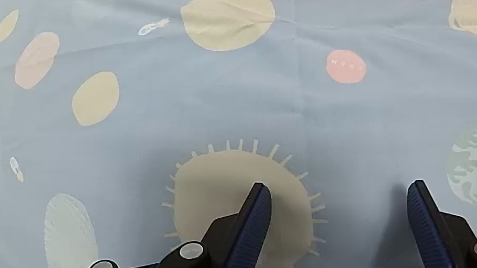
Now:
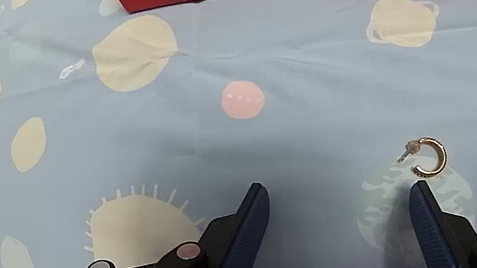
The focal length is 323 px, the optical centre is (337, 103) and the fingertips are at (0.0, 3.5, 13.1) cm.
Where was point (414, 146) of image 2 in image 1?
out of view
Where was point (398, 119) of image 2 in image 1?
[476, 95]
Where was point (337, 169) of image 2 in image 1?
[431, 133]
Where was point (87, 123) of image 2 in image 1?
[174, 78]
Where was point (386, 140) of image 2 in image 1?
[467, 111]
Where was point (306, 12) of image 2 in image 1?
out of view
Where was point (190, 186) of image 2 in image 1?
[292, 141]
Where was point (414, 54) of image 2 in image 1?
out of view
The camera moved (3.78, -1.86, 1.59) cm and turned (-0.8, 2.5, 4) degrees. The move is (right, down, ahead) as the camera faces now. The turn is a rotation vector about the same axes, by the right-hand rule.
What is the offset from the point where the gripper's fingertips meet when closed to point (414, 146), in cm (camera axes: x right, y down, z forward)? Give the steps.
In image 1: out of view, so can't triangulate
Estimated depth ≈ 13.5 cm
Right of the camera = (x - centre x) * depth / focal length = (414 - 337) * 13.5 / 323 = 3.2 cm
Down from the camera = (y - centre y) * depth / focal length = (146 - 103) * 13.5 / 323 = 1.8 cm
From the fingertips = (right, down, depth) - fingertips = (3.2, 1.8, 13.5) - (0.0, 3.5, 13.1) = (3.2, -1.7, 0.4) cm
Between the fingers? maybe
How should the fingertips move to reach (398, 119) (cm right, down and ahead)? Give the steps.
In image 1: (476, 95)
Lens distortion: too large to triangulate
Estimated depth ≈ 14.2 cm
Right of the camera = (x - centre x) * depth / focal length = (398 - 337) * 14.2 / 323 = 2.7 cm
Down from the camera = (y - centre y) * depth / focal length = (119 - 103) * 14.2 / 323 = 0.7 cm
From the fingertips = (right, down, depth) - fingertips = (2.7, 0.7, 14.2) - (0.0, 3.5, 13.1) = (2.7, -2.8, 1.1) cm
Between the fingers? no
